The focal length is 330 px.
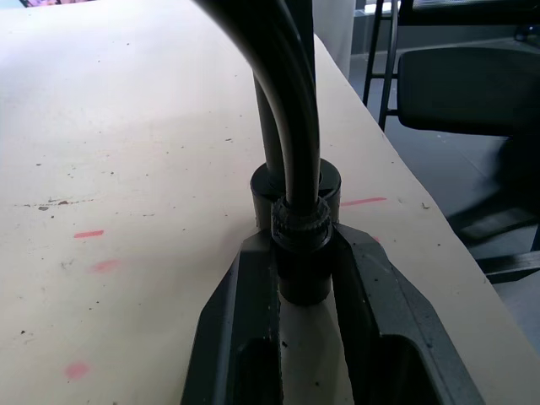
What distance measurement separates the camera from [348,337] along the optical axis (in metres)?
0.074

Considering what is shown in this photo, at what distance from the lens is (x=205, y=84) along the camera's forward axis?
0.705ft

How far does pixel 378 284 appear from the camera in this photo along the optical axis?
67 millimetres

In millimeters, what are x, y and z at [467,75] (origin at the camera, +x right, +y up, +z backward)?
(497, 317, -830)

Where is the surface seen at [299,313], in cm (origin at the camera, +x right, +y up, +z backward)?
(0.8, -3.3, -9.6)

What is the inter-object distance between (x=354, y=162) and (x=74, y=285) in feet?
0.385

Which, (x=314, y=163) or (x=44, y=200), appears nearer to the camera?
(x=314, y=163)

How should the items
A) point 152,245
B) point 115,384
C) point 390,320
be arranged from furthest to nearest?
point 152,245 → point 115,384 → point 390,320

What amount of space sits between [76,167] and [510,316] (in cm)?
17.8

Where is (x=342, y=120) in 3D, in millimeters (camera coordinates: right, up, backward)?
(37, 42, -174)

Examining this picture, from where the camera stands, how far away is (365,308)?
6.3cm

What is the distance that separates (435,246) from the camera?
0.362 feet

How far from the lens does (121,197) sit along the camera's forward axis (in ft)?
0.447

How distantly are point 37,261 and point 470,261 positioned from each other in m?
0.146

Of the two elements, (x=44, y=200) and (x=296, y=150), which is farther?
(x=44, y=200)

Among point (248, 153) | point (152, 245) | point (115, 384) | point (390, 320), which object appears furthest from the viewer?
point (248, 153)

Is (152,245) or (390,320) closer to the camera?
(390,320)

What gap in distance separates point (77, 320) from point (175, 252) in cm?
3.4

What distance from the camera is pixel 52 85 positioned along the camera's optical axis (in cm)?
22.6

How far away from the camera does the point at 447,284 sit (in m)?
0.099

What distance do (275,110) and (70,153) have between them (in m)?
0.147

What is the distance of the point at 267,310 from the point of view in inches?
2.47

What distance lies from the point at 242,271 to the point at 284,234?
1.4 centimetres
